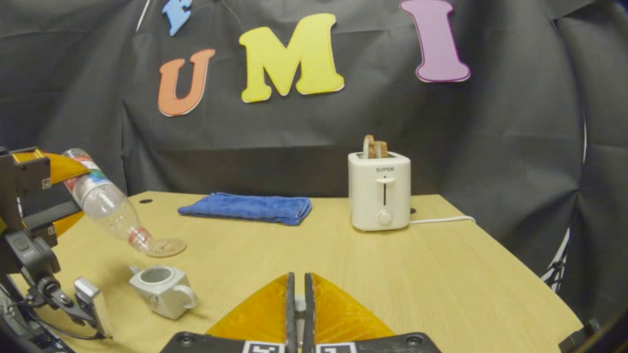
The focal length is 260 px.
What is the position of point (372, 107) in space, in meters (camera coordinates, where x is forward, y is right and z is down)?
(0.649, 0.164, -0.215)

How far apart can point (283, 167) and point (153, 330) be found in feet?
2.12

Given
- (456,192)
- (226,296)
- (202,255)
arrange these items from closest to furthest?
(226,296)
(202,255)
(456,192)

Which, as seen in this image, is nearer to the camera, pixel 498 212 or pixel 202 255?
pixel 202 255

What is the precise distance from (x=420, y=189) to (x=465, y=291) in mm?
486

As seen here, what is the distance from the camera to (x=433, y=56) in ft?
1.73

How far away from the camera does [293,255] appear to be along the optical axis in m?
0.42

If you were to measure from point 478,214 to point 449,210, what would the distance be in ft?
0.47

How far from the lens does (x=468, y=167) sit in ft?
1.97

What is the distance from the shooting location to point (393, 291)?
0.29 metres

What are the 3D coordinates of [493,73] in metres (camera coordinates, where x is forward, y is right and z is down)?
(0.484, 0.493, -0.307)

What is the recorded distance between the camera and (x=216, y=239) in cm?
48.1

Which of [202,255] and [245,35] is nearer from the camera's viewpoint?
[202,255]

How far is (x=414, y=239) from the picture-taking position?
0.44 metres

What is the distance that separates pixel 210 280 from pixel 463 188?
2.197ft

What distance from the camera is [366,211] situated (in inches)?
19.23

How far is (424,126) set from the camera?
61.9 cm

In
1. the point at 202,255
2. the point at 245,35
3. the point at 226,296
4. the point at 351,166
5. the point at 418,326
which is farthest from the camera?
the point at 245,35

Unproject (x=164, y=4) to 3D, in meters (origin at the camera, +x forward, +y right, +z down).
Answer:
(0.891, -0.854, -1.126)

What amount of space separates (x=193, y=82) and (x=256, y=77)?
12.52 inches

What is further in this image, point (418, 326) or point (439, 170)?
point (439, 170)

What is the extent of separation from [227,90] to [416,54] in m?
0.65

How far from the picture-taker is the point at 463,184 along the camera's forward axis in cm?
62.1
